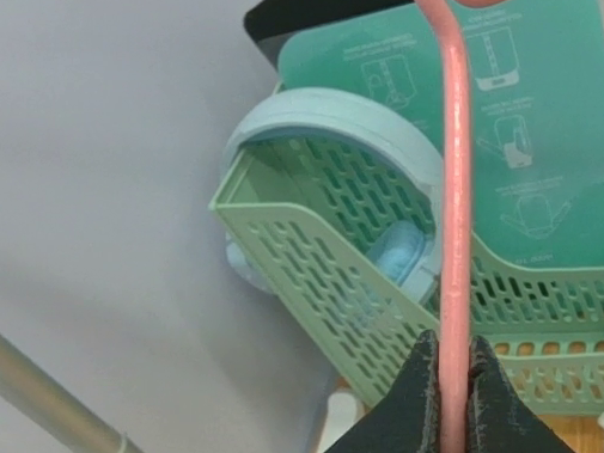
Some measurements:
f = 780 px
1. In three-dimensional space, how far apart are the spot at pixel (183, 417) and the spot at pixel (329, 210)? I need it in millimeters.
197
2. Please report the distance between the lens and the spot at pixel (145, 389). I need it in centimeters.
59.3
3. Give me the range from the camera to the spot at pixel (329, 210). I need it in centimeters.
64.0
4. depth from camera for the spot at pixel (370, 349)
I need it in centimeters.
63.0
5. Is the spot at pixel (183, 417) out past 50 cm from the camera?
yes
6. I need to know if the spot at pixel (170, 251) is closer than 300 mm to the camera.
no
